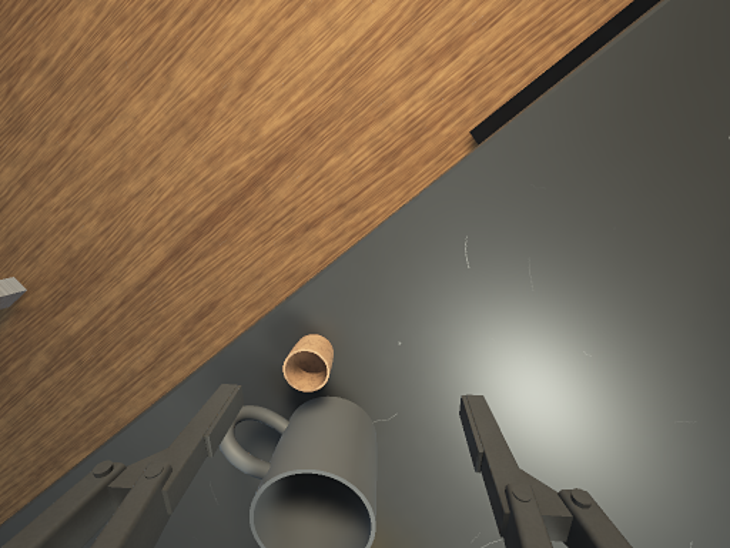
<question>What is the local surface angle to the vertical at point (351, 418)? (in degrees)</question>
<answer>2°</answer>
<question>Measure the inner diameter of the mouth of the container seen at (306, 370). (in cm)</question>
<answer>2.9 centimeters</answer>
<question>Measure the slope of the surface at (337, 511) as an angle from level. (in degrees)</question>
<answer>89°</answer>
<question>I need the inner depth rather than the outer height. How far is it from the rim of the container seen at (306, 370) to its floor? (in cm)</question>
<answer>2.1 centimeters</answer>
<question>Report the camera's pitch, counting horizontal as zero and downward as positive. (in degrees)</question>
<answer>77°</answer>
